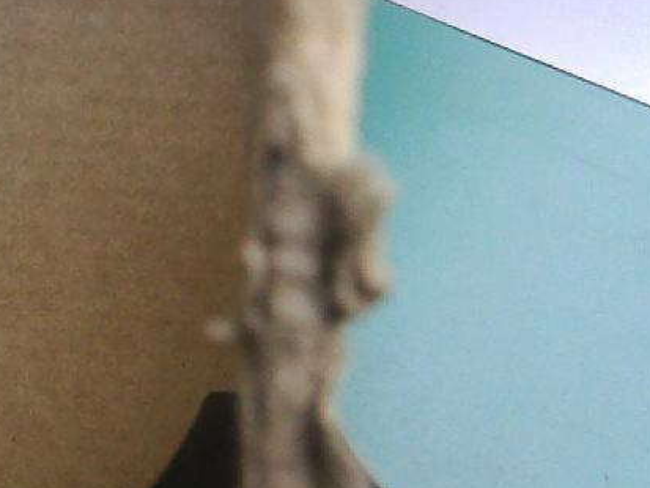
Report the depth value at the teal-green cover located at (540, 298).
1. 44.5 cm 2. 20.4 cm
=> 1
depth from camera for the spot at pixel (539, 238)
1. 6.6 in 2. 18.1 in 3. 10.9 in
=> 2
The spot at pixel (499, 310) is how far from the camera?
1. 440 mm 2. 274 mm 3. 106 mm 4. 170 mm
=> 1
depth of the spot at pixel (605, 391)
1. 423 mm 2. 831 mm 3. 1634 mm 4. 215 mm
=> 1
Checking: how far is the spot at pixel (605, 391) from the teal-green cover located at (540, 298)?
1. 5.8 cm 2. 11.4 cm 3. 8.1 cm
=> 1
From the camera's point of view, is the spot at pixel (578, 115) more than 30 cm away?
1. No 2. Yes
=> 2
